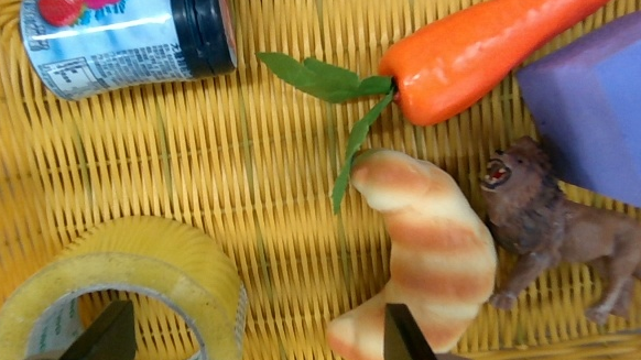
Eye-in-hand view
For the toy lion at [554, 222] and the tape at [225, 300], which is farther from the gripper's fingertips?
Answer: toy lion
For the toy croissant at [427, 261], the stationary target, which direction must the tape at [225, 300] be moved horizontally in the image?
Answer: right
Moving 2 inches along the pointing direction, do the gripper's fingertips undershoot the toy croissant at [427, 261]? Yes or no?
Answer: No.
